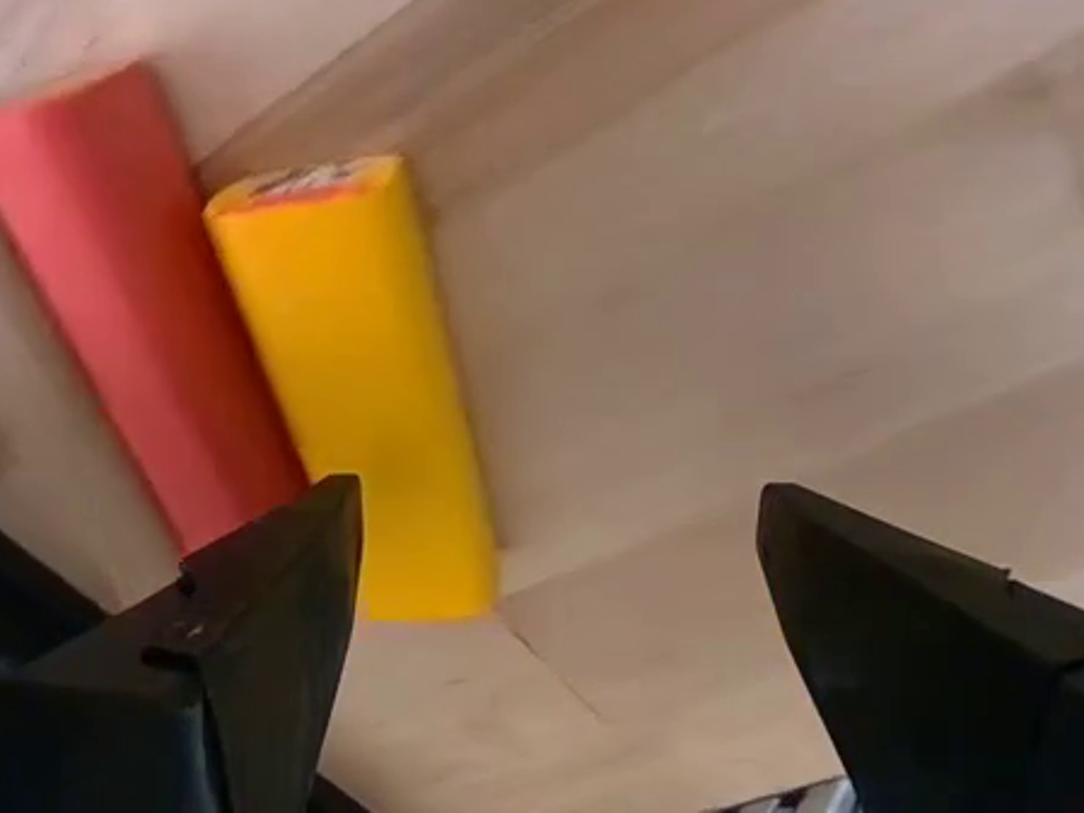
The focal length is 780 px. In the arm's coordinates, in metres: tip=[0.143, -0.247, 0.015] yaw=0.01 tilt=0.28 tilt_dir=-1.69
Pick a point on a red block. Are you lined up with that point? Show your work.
Red block: at (126, 329)
Going straight down, the gripper lands at: (558, 406)
Gap right in the picture ≈ -0.058 m
Gap up in the picture ≈ 0.028 m
Picture right, in the arm's axes = (cos(yaw), sin(yaw)) = (cos(0.01), sin(0.01)) = (1.000, 0.010)
Picture up, in the arm's axes = (-sin(yaw), cos(yaw)) = (-0.010, 1.000)
Move = gap right · picture right + gap up · picture up = -0.058 · (1.000, 0.010) + 0.028 · (-0.010, 1.000) = (-0.058, 0.027) m
New position = tip + move = (0.143, -0.247) + (-0.058, 0.027) = (0.085, -0.220) m
Length of the move = √((-0.058)² + 0.027²) = 0.064 m
Lined up (within 0.02 m)? 0.064 ≥ 0.02, so no
